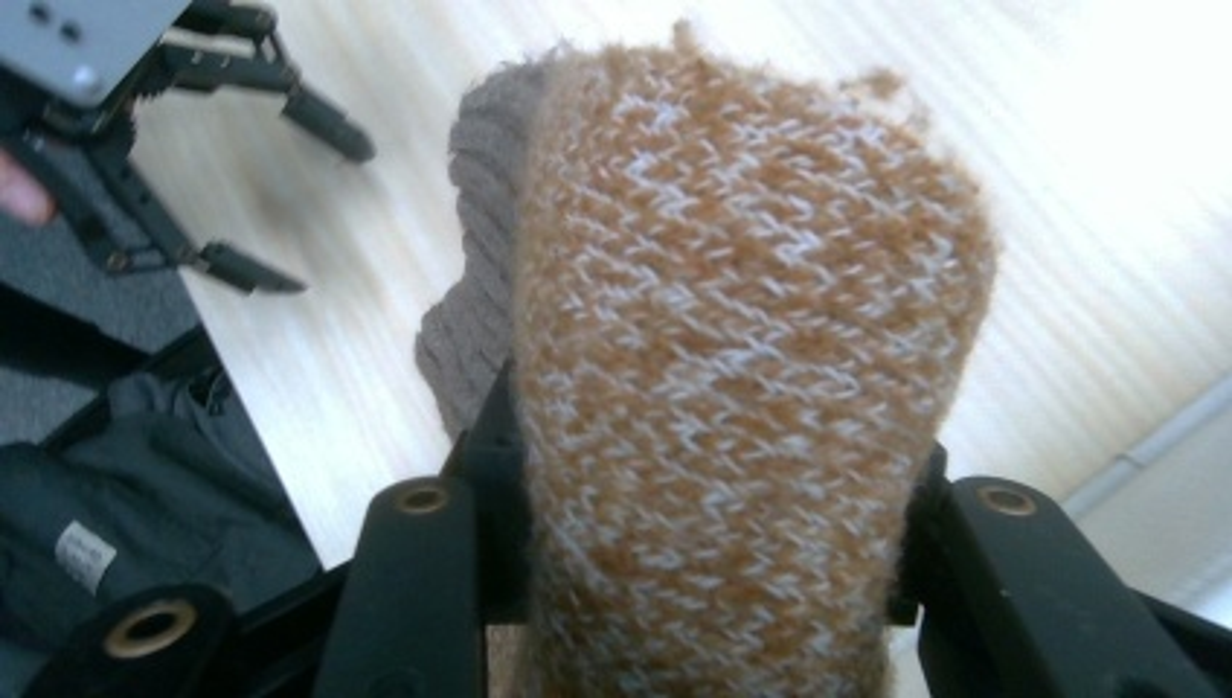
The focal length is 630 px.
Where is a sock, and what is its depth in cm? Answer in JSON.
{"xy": [742, 362], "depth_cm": 6.4}
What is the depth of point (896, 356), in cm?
6.5
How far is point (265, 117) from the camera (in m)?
0.34
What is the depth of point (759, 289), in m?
0.06
